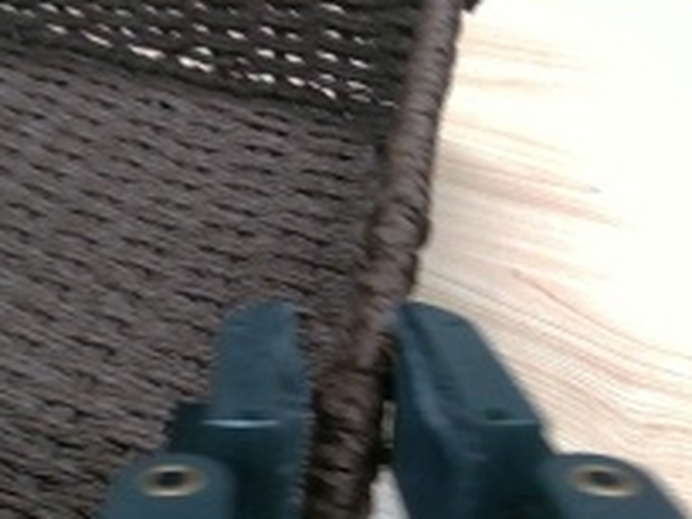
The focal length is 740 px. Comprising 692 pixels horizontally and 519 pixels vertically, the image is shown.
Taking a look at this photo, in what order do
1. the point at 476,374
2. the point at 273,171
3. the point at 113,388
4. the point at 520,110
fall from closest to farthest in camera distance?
the point at 476,374, the point at 113,388, the point at 273,171, the point at 520,110

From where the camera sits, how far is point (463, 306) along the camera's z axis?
27.0cm

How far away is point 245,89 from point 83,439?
0.493 feet

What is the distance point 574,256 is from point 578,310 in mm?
26

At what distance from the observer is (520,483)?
7.5cm

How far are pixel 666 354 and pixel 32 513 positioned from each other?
213 millimetres

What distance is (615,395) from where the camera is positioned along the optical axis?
252 millimetres

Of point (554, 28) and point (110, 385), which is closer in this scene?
point (110, 385)

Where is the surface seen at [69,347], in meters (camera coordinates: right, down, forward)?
(-0.088, 0.028, 0.226)

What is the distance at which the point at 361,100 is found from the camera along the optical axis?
27.8 cm

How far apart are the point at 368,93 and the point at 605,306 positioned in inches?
4.57

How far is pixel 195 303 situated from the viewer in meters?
0.24

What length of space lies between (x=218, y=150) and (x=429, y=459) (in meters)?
0.21

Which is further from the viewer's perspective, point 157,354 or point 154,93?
point 154,93

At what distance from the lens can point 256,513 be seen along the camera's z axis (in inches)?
2.96

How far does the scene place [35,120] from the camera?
0.28 m

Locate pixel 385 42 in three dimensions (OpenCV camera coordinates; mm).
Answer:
(13, -74, 261)

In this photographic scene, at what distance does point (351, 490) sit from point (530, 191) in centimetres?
23.9

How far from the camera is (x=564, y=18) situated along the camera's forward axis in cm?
39.3

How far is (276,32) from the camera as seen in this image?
0.894ft

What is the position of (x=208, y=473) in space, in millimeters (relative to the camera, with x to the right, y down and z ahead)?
(-13, 21, 69)

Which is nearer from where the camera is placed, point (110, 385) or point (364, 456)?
point (364, 456)

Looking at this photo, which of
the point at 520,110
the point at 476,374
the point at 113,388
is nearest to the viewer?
the point at 476,374
